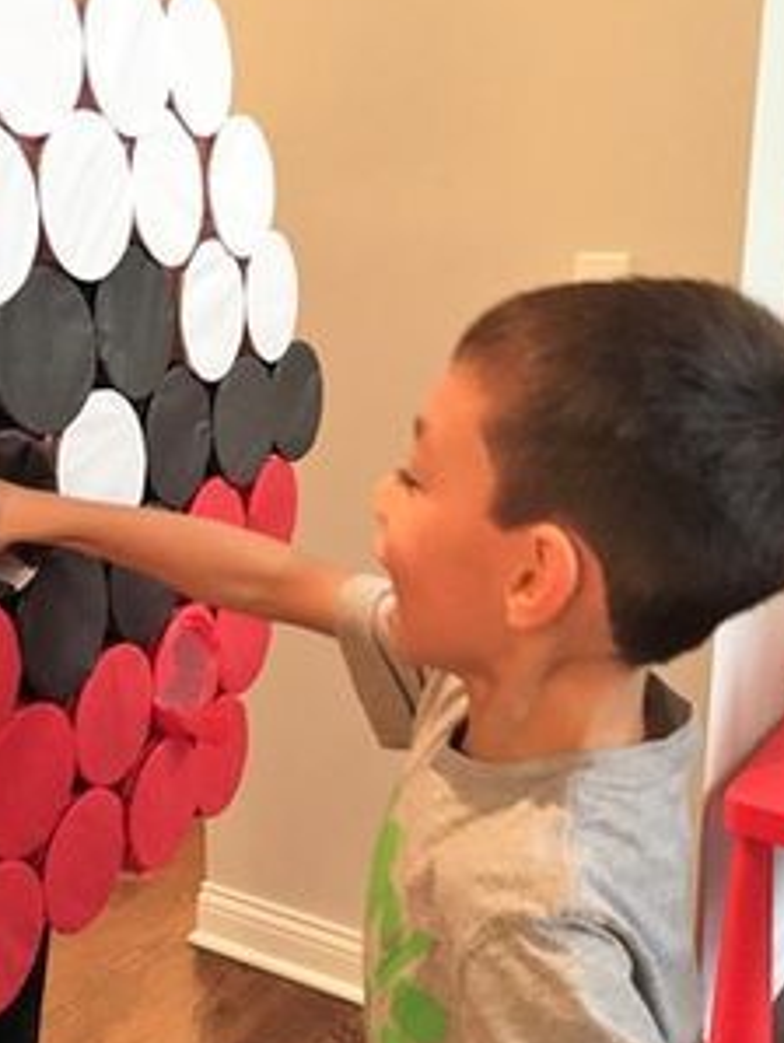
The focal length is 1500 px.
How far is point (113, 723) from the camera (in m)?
0.94
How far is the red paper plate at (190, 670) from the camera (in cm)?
101.0
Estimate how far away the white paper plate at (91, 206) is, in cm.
83.7
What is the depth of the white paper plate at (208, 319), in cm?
95.9
